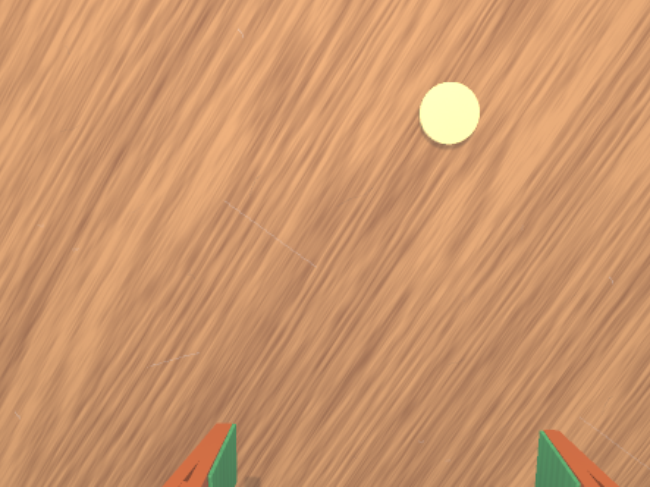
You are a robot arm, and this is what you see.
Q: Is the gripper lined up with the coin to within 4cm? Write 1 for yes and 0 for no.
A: 0
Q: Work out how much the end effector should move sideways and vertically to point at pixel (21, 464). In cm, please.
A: Left by 13.0cm / down by 3.0cm
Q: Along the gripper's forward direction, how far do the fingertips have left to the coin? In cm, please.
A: 4.1cm
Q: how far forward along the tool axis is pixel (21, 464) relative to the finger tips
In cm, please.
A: 3.6cm
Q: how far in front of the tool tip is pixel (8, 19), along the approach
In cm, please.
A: 3.5cm
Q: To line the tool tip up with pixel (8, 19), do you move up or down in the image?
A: Up
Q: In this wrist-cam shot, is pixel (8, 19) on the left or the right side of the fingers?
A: Left
